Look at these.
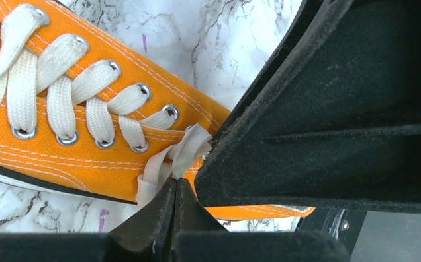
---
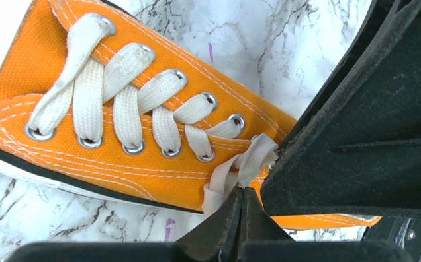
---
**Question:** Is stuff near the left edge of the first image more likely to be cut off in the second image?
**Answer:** No

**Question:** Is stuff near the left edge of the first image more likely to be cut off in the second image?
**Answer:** No

